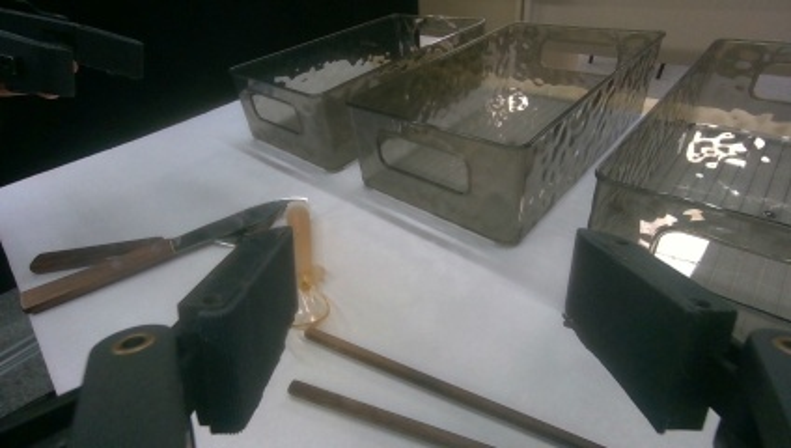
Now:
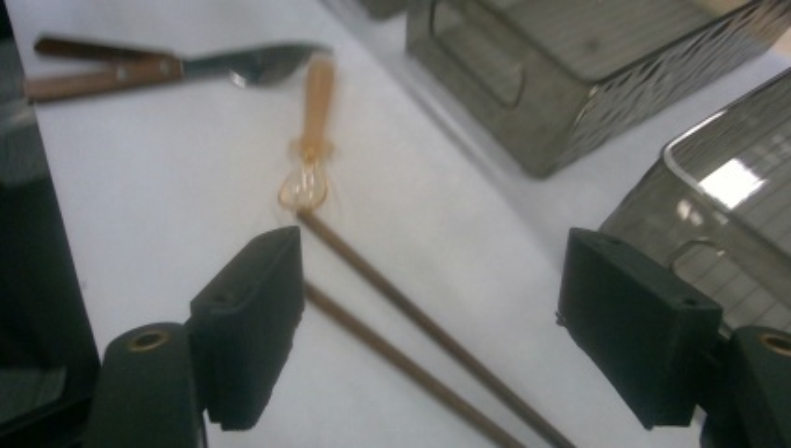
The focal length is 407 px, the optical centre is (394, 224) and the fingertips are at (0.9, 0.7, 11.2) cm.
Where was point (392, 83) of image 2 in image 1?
[361, 210]
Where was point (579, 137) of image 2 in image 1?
[530, 200]
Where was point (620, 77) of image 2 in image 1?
[541, 139]
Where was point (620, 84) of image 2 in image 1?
[543, 146]
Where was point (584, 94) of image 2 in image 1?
[520, 158]
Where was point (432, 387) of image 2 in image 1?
out of view
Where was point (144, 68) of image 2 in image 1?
[137, 254]
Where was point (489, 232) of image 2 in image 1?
[487, 299]
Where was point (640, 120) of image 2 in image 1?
[574, 180]
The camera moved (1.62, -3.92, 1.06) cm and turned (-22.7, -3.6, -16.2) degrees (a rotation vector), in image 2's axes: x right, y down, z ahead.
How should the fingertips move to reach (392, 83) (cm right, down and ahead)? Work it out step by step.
In image 1: (361, 210)
Lens distortion: small
Without the rotation = (361, 210) rotated by (22.7, 3.6, 16.2) degrees = (415, 33)
Disparity in y = 33 - 83 = -50 px
Pixels from centre = 33 - 224 = -191 px
Depth = (focal length * move down - pixels from centre * move ahead) / disparity = (407 * (-3.92) - (-191) * 1.06) / (-50) = (-1595.44 - (-202.46)) / (-50) = -1392.98 / (-50) = 27.9 cm
Right of the camera = (x - centre x) * depth / focal length = (392 - 394) * 27.9 / 407 = -0.1 cm
Down from the camera = (y - centre y) * depth / focal length = (83 - 224) * 27.9 / 407 = -9.7 cm
Offset = (right, down, depth) - fingertips = (-0.1, -9.7, 27.9) - (0.9, 0.7, 11.2) = (-1.0, -10.4, 16.7) cm
Between the fingers? no
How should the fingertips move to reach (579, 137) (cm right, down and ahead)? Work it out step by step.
In image 1: (530, 200)
Lens distortion: small
Without the rotation = (530, 200) rotated by (22.7, 3.6, 16.2) degrees = (599, 75)
Disparity in y = 75 - 137 = -62 px
Pixels from centre = 75 - 224 = -149 px
Depth = (focal length * move down - pixels from centre * move ahead) / disparity = (407 * (-3.92) - (-149) * 1.06) / (-62) = (-1595.44 - (-157.94)) / (-62) = -1437.5 / (-62) = 23.2 cm
Right of the camera = (x - centre x) * depth / focal length = (579 - 394) * 23.2 / 407 = 10.5 cm
Down from the camera = (y - centre y) * depth / focal length = (137 - 224) * 23.2 / 407 = -5.0 cm
Offset = (right, down, depth) - fingertips = (10.5, -5.0, 23.2) - (0.9, 0.7, 11.2) = (9.6, -5.7, 12.0) cm
Between the fingers? no
